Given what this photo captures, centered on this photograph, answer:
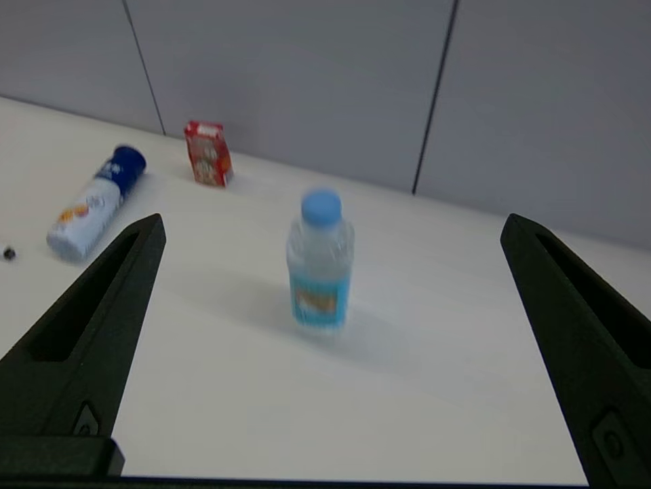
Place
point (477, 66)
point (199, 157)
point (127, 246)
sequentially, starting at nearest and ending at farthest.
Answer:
point (127, 246)
point (477, 66)
point (199, 157)

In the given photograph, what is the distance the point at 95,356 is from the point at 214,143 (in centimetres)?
49.3

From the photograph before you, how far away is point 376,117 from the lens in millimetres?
522

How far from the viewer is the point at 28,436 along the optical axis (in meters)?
0.059

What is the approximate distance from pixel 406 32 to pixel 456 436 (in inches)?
15.11

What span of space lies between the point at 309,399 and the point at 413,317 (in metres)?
0.144

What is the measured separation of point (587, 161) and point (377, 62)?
9.57 inches

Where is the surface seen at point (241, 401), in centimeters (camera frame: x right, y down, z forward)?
(-8.1, 15.0, 41.5)

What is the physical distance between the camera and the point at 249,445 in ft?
1.279

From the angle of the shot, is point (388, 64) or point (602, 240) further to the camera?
point (602, 240)

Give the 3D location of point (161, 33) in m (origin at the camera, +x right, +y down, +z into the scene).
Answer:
(-0.210, -0.268, 0.540)

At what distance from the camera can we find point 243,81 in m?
0.551

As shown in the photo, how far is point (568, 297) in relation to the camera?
98 mm

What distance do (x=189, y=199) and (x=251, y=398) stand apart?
291mm

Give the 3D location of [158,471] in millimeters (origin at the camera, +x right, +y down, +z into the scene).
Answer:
(-147, 199, 372)

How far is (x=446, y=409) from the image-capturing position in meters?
0.417

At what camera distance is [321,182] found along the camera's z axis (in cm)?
60.9

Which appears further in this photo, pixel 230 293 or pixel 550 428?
pixel 230 293

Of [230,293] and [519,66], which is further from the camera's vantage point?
[230,293]

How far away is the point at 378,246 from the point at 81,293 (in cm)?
46.5

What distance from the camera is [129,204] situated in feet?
1.892

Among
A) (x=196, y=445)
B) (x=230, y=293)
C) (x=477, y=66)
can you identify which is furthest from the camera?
(x=230, y=293)

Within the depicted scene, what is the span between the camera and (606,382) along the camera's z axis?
8.6 centimetres
